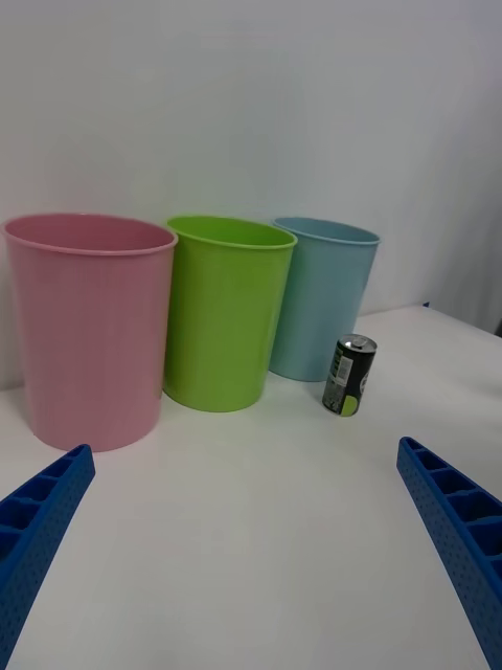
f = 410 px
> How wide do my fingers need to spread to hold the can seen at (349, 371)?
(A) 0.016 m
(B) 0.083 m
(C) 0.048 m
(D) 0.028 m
C
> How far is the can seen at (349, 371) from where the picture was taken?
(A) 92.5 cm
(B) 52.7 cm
B
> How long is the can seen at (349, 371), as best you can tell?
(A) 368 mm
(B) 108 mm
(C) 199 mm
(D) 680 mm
B
